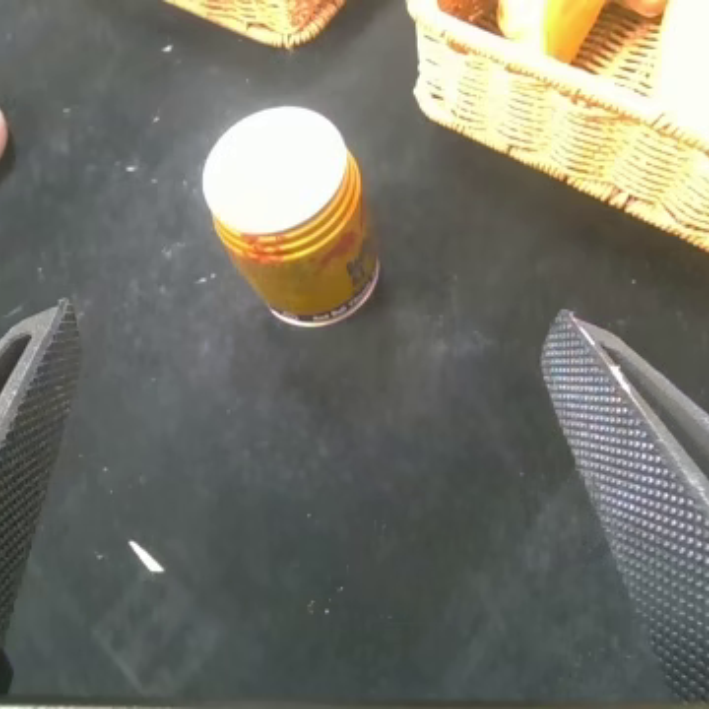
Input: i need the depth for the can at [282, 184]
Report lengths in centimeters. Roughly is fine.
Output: 25 cm
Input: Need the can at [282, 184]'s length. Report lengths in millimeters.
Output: 104 mm
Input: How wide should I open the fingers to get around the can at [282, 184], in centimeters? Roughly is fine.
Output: 6 cm
